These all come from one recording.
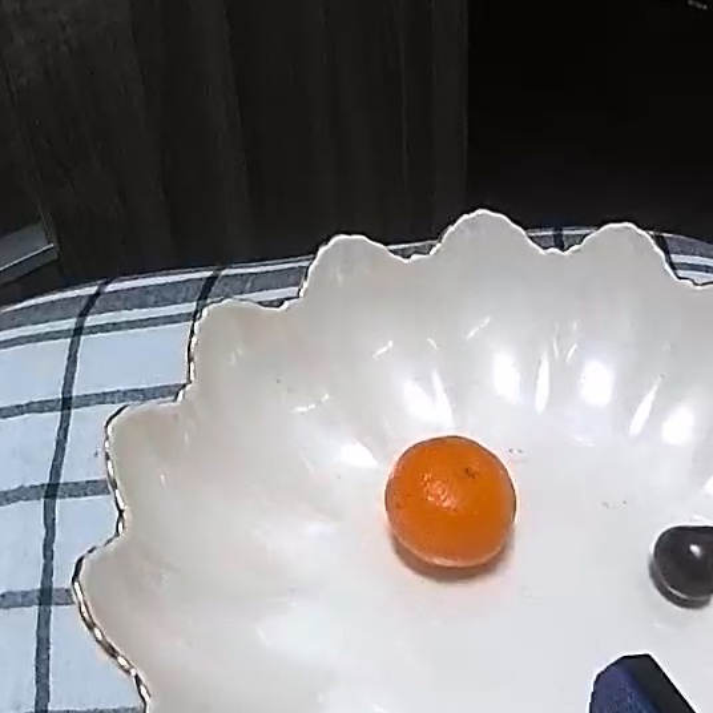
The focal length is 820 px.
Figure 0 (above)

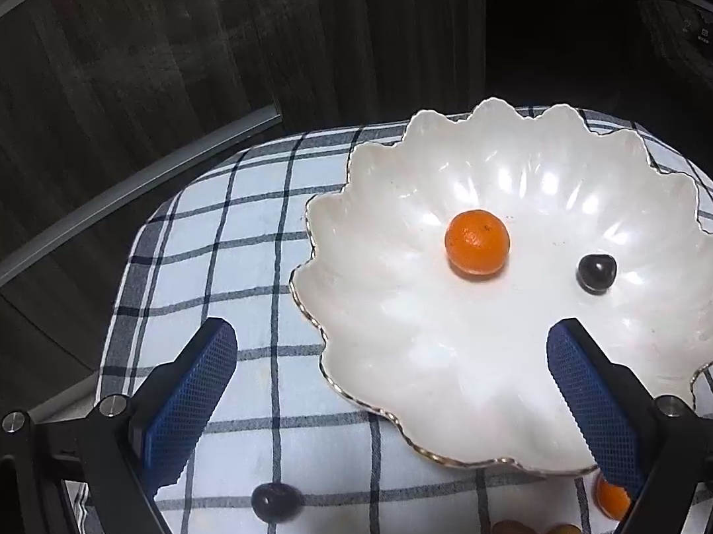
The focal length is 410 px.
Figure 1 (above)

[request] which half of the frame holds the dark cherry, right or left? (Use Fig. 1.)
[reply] right
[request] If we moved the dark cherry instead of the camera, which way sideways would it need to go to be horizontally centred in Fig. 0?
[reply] left
